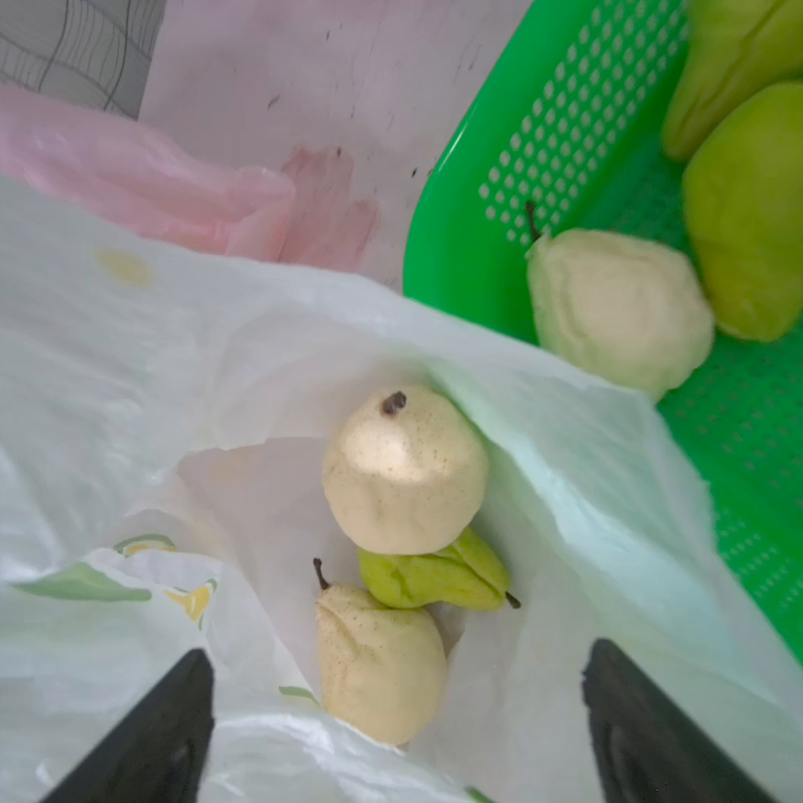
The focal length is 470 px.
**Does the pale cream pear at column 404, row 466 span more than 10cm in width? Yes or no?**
no

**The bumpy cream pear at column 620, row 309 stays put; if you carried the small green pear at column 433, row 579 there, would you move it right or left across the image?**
right

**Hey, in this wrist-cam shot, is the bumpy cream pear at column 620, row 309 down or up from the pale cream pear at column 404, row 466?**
up

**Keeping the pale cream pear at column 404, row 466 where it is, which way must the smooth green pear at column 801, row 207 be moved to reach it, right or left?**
left

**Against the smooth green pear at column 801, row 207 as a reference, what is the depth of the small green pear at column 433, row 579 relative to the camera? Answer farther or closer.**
farther

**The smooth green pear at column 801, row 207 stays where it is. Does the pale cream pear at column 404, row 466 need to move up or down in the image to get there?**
up

